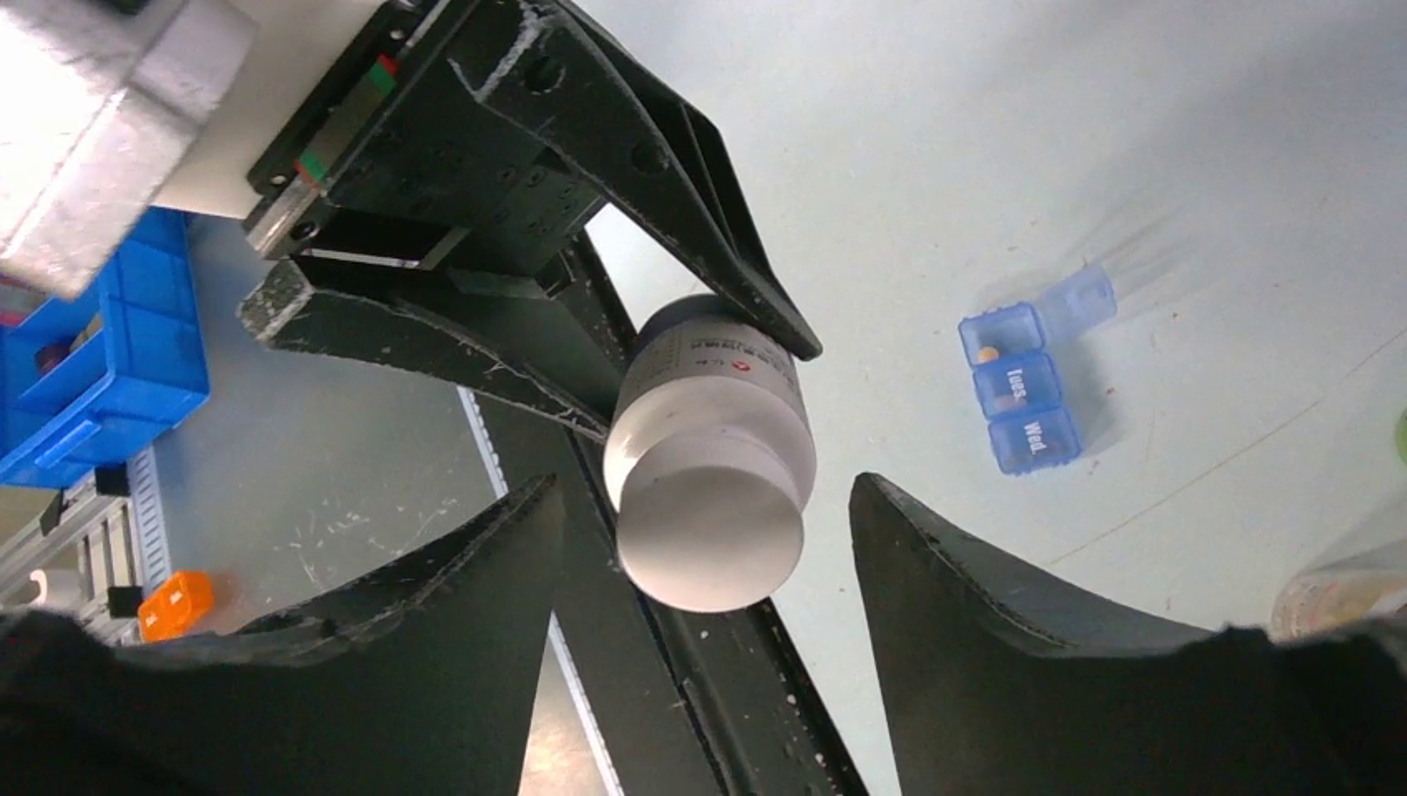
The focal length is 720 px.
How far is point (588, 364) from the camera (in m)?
0.22
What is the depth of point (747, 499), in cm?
14.2
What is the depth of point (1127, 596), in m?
0.34
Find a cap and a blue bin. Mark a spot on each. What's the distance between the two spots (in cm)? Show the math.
Cap: at (710, 504), depth ≈ 14.2 cm
Blue bin: at (85, 413), depth ≈ 59.6 cm
Gap in the image plane ≈ 52.7 cm
Depth gap = 59.6 - 14.2 = 45.4 cm
Distance = √(gap in the image plane² + depth gap²) = √(52.7² + 45.4²) = 69.6 cm
